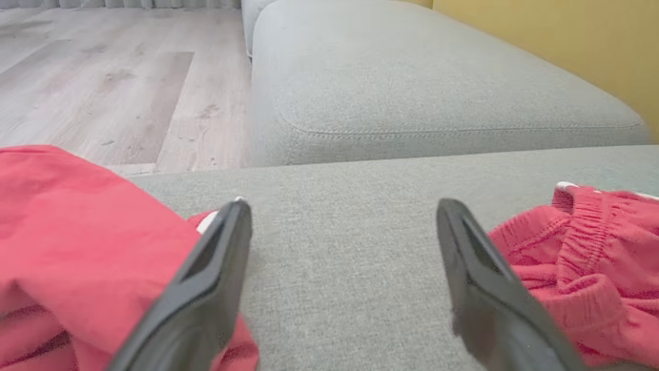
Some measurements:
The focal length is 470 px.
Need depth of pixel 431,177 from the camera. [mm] Roughly 368 millimetres.
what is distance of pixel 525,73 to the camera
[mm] Looks like 720 millimetres.
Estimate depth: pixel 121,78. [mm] It's about 1807 millimetres away.
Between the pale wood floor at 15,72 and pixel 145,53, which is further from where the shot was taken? Pixel 145,53, it's more distant.
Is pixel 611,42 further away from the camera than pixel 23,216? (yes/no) Yes
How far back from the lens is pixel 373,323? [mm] I'd say 220 millimetres.
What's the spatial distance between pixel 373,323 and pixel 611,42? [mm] About 804 millimetres apart.
